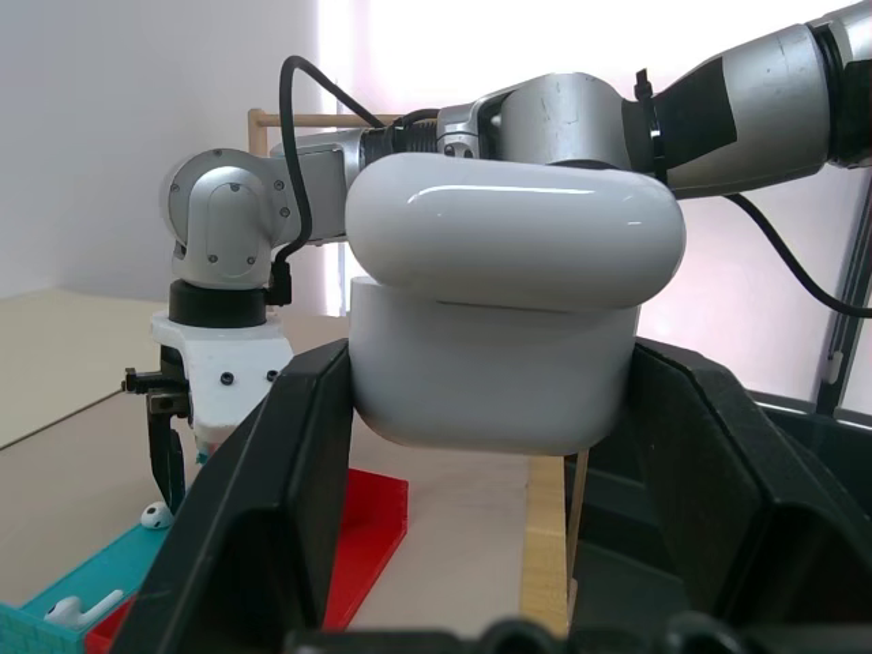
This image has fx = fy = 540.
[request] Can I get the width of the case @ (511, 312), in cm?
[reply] Roughly 4.7 centimetres.
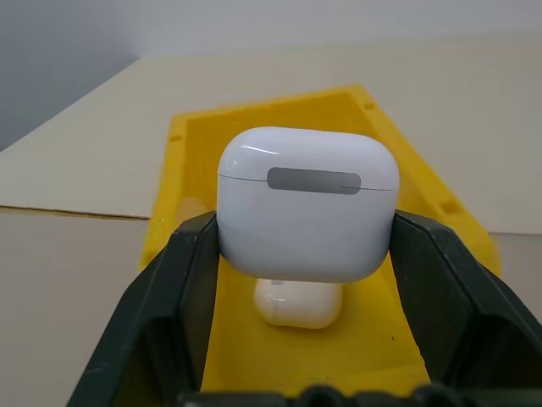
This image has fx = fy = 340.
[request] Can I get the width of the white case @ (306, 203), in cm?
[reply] Roughly 4.7 centimetres.
